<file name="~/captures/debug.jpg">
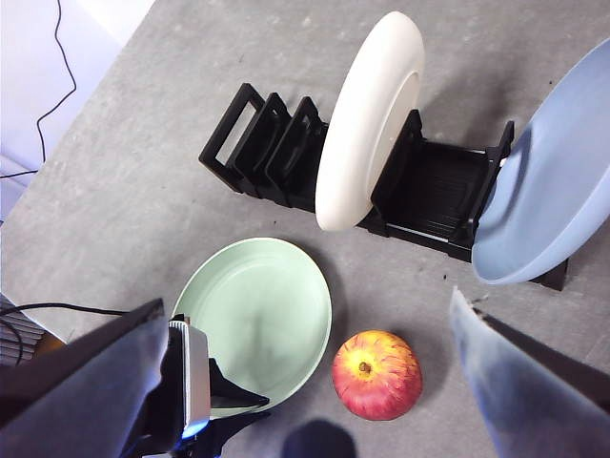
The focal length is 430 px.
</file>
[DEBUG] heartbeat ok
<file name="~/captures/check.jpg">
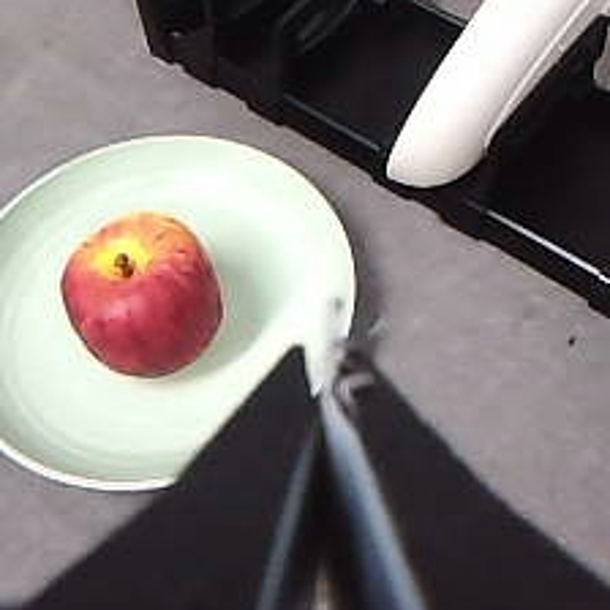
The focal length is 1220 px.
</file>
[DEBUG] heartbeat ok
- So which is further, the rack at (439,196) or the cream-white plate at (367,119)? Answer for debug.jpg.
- the rack
